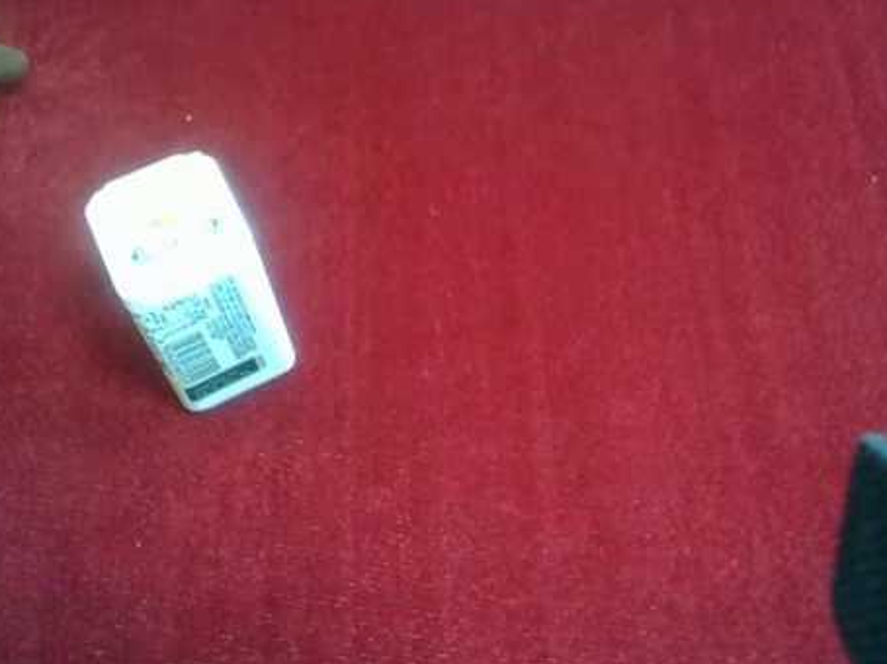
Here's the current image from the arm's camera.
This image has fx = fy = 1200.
How far should the jaws open to grab the carton seen at 192,280?
Answer: 41 mm.
How far is the carton seen at 192,280 from me, looking through this camera?
Answer: 343 mm.
